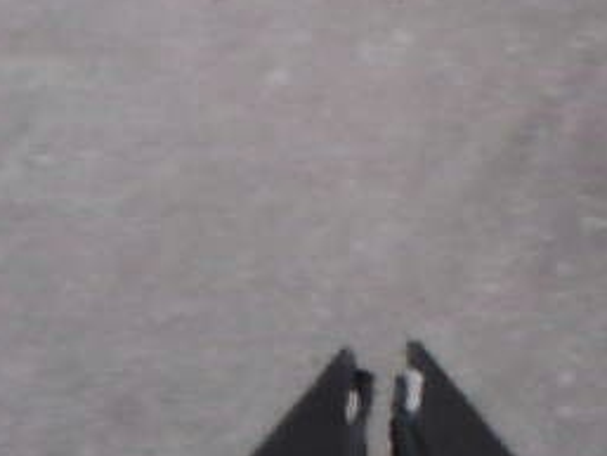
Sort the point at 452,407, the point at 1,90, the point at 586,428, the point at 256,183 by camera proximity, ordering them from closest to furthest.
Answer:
the point at 452,407 → the point at 586,428 → the point at 256,183 → the point at 1,90

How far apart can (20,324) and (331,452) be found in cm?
22.9

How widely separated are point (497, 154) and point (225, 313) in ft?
0.359

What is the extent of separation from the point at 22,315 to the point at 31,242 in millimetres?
34

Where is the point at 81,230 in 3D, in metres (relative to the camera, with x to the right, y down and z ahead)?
(-0.070, 0.000, 0.347)

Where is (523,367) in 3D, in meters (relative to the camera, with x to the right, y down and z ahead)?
(0.057, 0.036, 0.281)

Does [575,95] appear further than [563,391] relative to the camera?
Yes

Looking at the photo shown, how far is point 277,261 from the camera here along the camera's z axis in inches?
12.79

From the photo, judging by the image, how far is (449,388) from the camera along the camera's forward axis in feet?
0.385

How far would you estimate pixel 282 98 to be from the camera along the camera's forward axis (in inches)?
15.71

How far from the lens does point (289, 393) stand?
11.14 inches

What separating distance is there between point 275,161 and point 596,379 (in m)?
0.139

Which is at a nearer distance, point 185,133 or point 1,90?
point 185,133

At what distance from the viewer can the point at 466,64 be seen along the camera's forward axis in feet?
1.330

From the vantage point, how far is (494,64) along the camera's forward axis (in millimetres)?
403

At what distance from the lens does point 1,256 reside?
1.117ft

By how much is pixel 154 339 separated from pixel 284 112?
0.118m

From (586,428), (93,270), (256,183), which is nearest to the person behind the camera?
(586,428)

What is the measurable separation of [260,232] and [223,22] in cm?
14.7

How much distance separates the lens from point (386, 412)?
11.3 centimetres

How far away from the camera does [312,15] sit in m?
0.448

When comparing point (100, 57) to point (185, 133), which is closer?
point (185, 133)

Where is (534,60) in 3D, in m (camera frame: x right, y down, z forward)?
(0.089, -0.064, 0.402)
